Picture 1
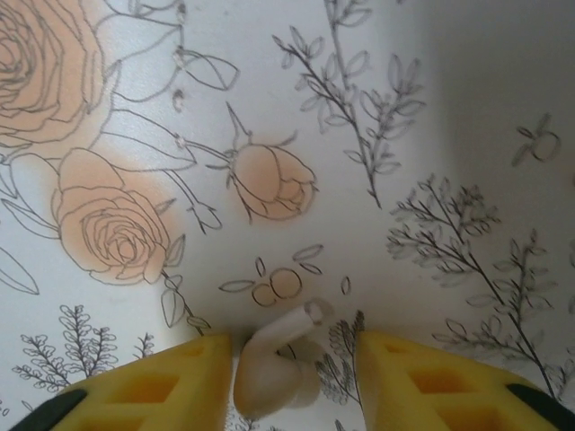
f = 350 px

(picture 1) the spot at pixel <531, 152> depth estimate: 3 inches.
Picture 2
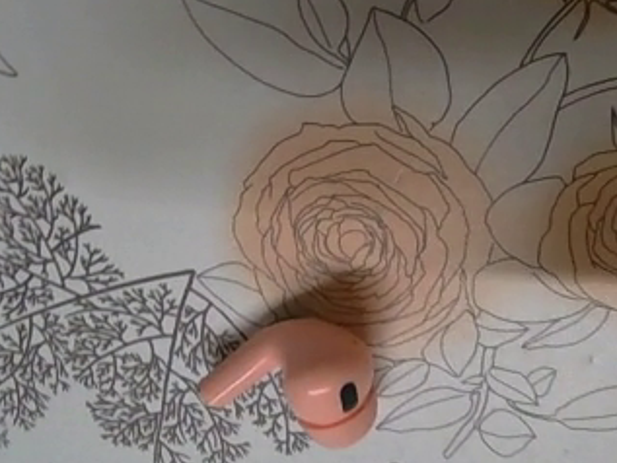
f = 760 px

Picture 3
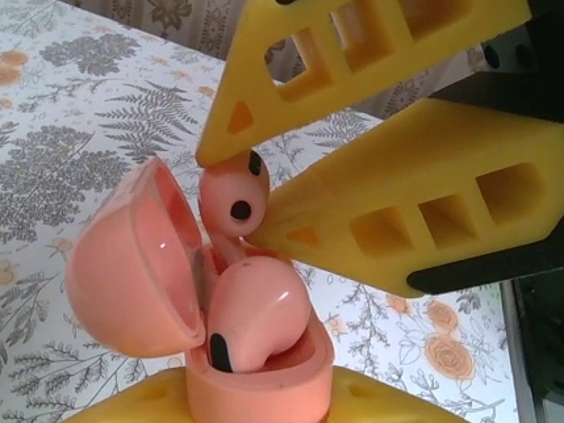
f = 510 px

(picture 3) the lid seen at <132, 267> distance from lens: 2 inches.
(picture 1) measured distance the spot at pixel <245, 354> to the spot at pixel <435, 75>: 3 inches.
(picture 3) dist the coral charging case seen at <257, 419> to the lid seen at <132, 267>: 1 inch.
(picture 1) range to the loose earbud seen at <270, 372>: 3 inches.
